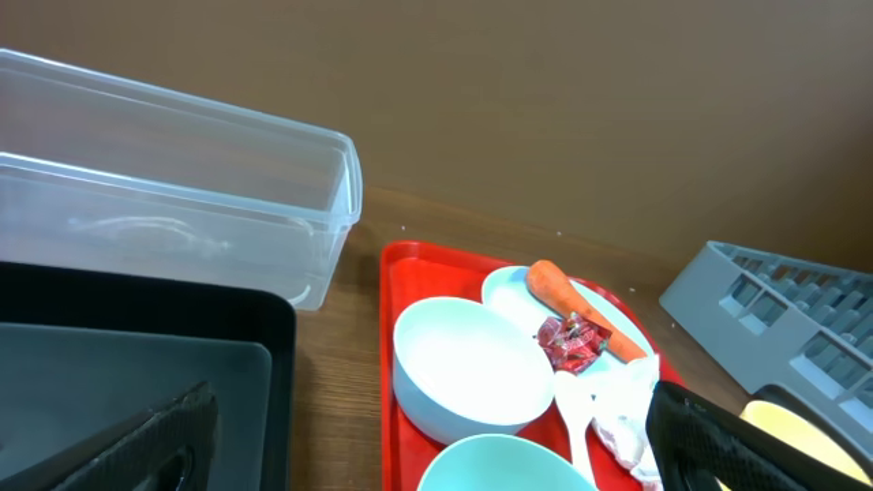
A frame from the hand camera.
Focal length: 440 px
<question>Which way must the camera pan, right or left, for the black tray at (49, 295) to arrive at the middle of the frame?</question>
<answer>Left.</answer>
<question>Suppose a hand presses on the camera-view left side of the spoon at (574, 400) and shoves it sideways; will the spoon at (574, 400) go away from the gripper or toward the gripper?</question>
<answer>Away from the gripper.</answer>
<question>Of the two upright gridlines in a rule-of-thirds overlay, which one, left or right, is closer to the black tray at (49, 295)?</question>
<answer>Left.</answer>
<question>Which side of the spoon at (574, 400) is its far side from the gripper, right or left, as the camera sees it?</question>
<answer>Right.</answer>
